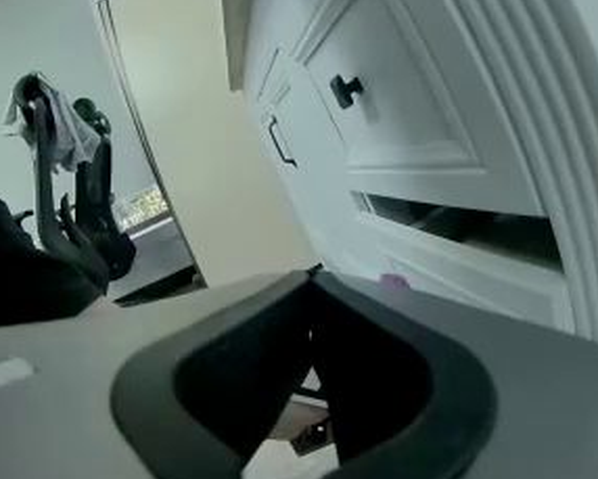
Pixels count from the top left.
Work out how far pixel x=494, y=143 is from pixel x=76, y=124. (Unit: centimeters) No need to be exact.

Straight line: 141 centimeters.

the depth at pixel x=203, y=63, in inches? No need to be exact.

50 inches.

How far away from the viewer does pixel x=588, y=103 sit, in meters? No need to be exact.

It's about 0.09 meters away.

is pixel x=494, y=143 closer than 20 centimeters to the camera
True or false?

True.

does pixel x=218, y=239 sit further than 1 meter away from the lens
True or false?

True.

